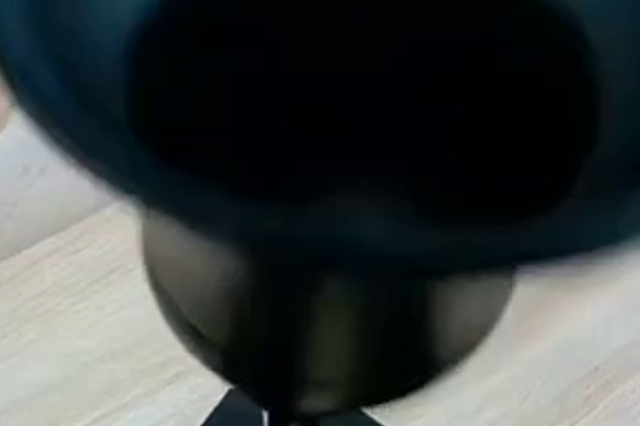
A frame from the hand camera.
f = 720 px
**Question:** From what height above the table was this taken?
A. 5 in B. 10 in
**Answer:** B. 10 in

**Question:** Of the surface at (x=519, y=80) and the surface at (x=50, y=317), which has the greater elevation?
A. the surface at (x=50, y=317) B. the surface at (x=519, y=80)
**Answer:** B. the surface at (x=519, y=80)

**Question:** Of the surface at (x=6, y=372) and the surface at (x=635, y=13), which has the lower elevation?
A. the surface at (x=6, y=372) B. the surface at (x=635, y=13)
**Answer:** A. the surface at (x=6, y=372)

